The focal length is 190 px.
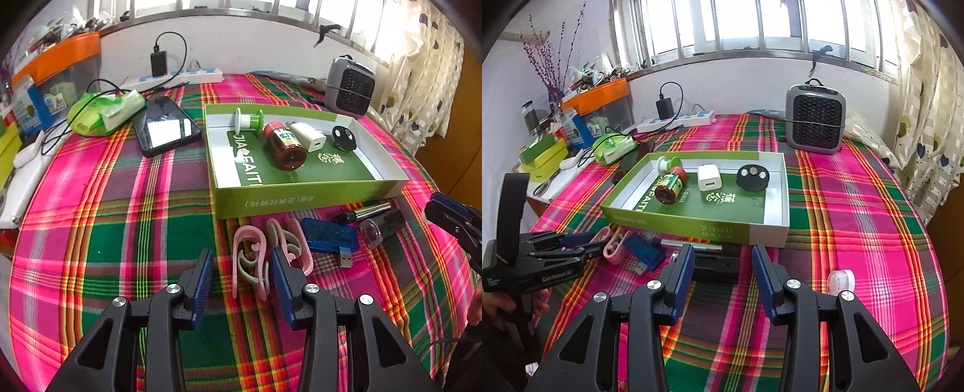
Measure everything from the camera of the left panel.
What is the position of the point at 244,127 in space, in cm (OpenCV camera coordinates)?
(0.5, -9.3, 21.0)

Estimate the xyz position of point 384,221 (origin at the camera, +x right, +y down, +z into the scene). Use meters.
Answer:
(0.137, 0.015, 0.136)

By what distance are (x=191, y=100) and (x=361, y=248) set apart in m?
0.33

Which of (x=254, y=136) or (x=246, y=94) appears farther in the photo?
(x=246, y=94)

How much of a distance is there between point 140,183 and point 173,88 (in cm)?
30.5

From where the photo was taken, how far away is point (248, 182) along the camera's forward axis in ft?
0.56

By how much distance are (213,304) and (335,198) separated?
13.4 centimetres

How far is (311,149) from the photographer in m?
0.21

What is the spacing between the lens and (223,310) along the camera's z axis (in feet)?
0.35

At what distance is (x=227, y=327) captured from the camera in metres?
0.10

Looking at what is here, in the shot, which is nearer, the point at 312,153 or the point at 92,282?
the point at 92,282

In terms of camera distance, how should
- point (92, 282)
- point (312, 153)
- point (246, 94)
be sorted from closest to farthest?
point (92, 282) < point (312, 153) < point (246, 94)

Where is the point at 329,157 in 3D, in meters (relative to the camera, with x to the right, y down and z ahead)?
(0.116, -0.062, 0.216)

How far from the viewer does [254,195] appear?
127 millimetres

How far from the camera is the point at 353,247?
13.0cm

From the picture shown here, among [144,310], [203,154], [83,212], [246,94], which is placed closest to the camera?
[144,310]

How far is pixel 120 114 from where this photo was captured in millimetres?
198

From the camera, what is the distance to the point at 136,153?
0.626 ft

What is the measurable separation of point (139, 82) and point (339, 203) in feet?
1.52

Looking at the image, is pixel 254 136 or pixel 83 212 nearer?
pixel 83 212

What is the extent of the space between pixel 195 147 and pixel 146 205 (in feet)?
0.29

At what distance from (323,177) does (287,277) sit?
14.0 cm

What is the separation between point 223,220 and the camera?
147mm
